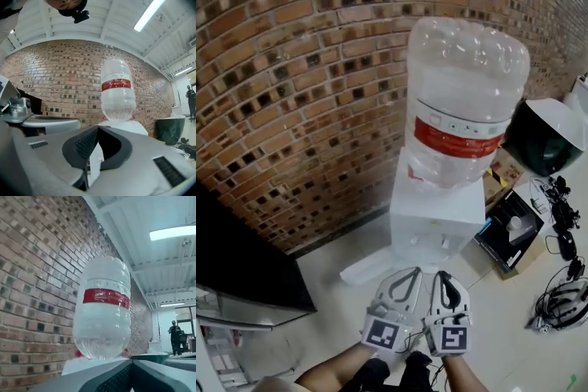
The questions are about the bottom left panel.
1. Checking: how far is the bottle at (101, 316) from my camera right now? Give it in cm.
around 31.5 cm
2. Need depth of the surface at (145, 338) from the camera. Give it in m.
around 2.489 m
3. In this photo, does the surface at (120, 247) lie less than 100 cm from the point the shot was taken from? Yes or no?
no
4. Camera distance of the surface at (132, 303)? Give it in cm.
around 198.5 cm
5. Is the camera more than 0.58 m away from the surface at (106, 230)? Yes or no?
yes
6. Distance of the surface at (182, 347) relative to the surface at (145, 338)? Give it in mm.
around 1584 mm
